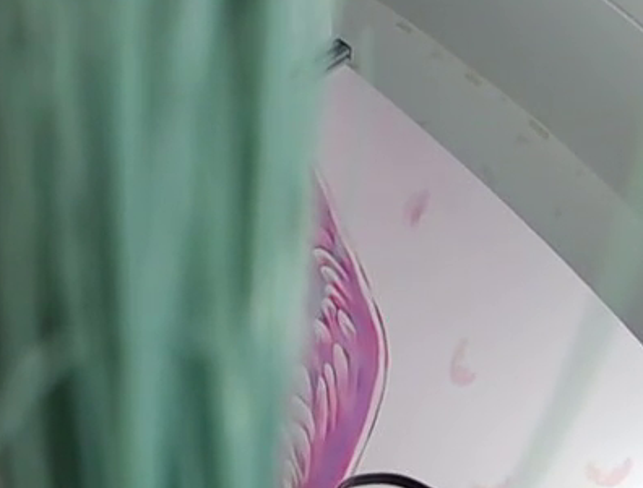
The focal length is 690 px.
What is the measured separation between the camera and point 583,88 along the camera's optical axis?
1850mm

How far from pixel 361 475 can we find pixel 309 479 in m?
0.06

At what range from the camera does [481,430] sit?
2.498 feet

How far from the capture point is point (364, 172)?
0.92m

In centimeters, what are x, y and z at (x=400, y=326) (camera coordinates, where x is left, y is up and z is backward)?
(-9.5, -9.7, -81.7)

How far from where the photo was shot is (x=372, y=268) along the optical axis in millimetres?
853

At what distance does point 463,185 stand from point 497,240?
0.301 ft

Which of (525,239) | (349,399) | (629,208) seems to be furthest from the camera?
(629,208)

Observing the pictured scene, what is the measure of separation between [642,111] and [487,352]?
127.8 centimetres

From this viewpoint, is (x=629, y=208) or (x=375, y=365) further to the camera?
(x=629, y=208)

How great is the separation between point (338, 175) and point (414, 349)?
0.26m

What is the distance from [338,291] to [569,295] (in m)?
0.31

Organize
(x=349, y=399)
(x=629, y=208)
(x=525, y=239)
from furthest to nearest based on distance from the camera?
(x=629, y=208) > (x=525, y=239) > (x=349, y=399)

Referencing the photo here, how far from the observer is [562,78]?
74.25 inches

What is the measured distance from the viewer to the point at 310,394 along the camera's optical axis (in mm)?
770

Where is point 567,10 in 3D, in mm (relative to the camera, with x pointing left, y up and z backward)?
(-697, 667, -1716)

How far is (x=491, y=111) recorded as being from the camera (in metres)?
2.09

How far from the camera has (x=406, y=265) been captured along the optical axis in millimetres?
858

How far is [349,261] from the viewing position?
2.805 feet

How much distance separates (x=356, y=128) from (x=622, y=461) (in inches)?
22.29

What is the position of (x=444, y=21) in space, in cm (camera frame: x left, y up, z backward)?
(-41.1, 72.7, -209.9)

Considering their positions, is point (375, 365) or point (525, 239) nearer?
point (375, 365)
